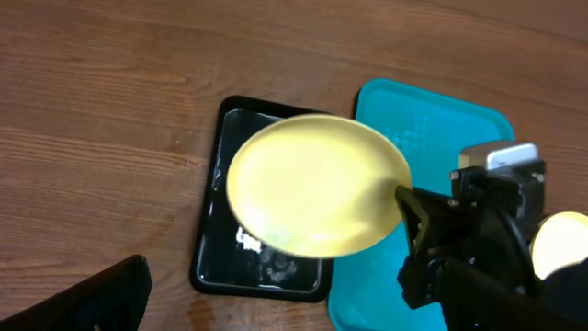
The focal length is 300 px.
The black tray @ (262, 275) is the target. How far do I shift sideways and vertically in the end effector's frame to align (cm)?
left 4.6 cm; down 24.8 cm
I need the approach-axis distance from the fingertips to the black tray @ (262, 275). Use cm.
23.7 cm
